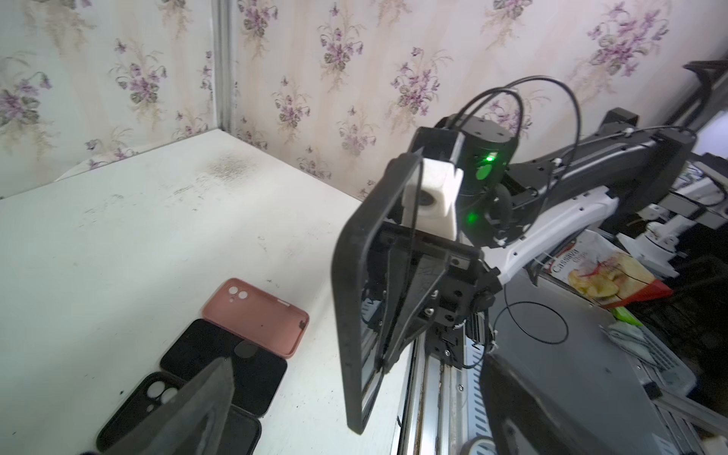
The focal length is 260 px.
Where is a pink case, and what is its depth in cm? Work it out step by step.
Pixel: (256, 315)
Edge pixels: (213, 295), (301, 338)
Apparent size = √((301 − 213)² + (338 − 295)²) = 98 px
True size ≈ 15.5 cm
Distance = focal length × true size ÷ apparent size = 260 × 15.5 ÷ 98 = 41.1 cm
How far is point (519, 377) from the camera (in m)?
0.079
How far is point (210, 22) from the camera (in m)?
0.675
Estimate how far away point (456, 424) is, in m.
0.380
